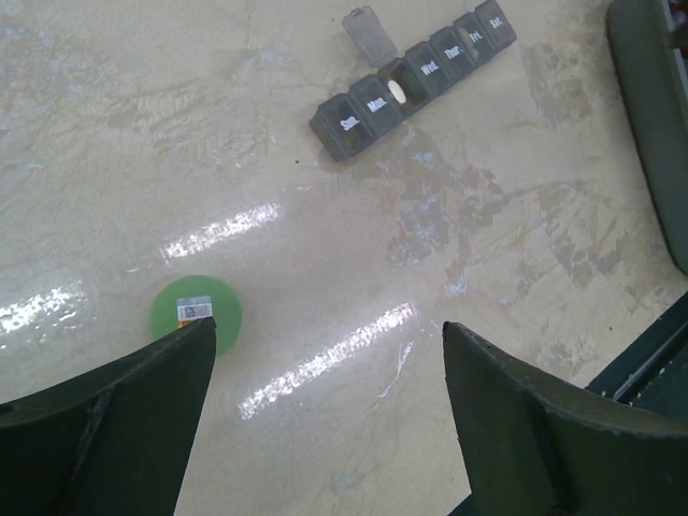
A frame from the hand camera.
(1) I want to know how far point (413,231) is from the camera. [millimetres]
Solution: roughly 313 mm
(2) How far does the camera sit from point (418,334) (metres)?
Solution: roughly 0.306 m
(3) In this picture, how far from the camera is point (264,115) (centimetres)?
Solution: roughly 27.7 cm
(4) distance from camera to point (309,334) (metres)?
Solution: roughly 0.274 m
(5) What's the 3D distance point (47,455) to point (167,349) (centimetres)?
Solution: roughly 4.5 cm
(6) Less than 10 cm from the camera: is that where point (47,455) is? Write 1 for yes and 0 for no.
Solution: 1
